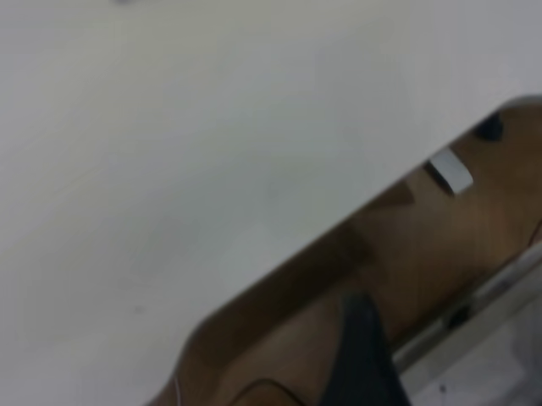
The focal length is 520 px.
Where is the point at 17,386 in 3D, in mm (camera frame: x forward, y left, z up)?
(334, 165, -114)

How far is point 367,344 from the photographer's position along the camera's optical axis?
10.0cm

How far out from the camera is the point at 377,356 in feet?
0.317

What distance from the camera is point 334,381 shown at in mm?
86

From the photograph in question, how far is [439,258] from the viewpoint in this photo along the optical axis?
0.411 m

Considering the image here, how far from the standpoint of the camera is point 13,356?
339 mm

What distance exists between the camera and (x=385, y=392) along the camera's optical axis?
0.276 ft

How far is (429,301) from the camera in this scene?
401 mm

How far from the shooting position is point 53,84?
40.5cm

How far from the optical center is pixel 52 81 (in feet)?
1.332

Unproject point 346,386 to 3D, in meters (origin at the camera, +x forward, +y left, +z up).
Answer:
(0.087, -0.012, -0.030)
